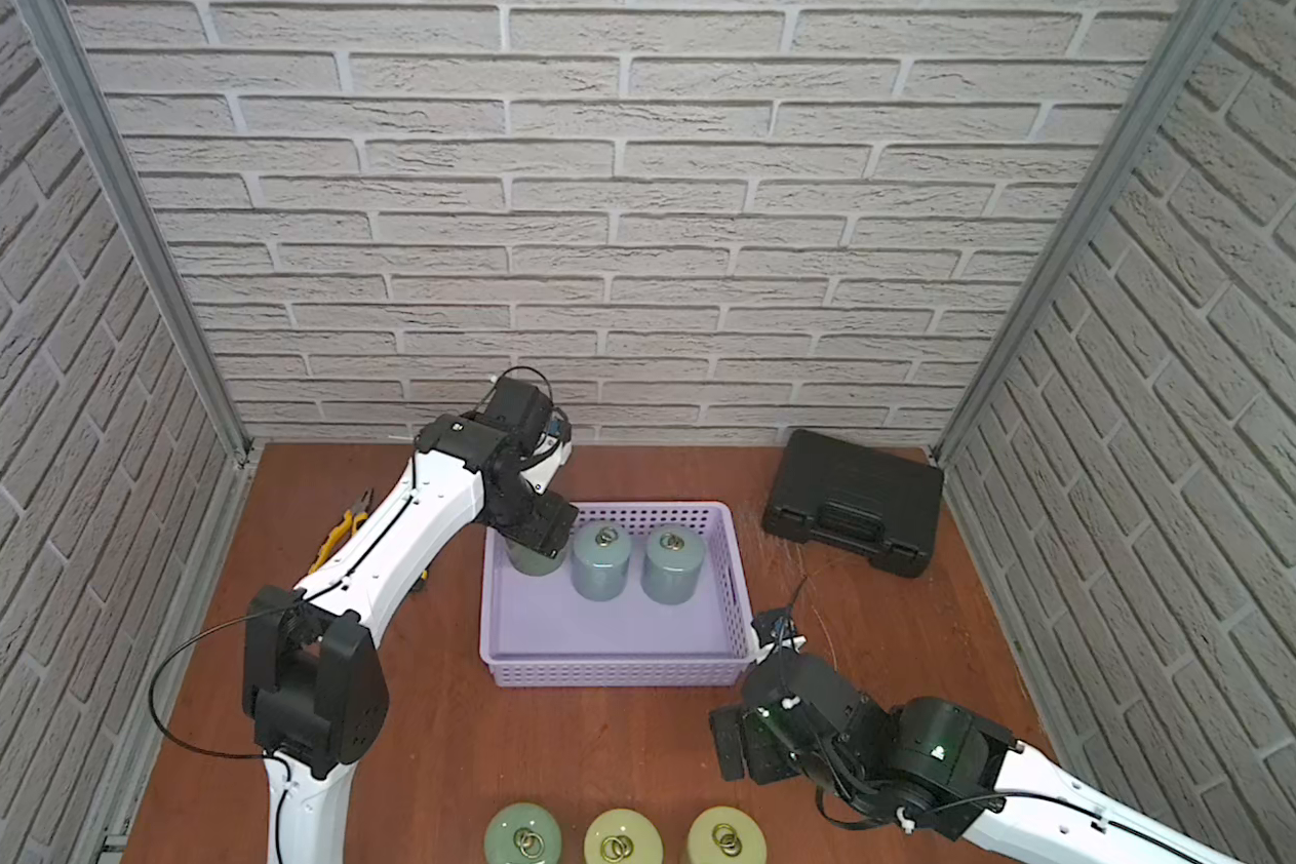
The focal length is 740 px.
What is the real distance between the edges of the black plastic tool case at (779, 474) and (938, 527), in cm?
24.2
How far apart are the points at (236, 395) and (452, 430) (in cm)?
68.4
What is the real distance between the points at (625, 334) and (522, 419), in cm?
43.7
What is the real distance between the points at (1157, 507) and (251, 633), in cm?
94.6
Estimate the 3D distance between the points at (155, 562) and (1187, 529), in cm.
125.3
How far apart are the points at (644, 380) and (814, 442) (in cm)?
29.1
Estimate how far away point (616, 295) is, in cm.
105.5
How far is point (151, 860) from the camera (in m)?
0.83
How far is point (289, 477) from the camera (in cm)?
119.6
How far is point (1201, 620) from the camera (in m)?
0.78
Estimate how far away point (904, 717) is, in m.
0.53
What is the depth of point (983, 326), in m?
1.09
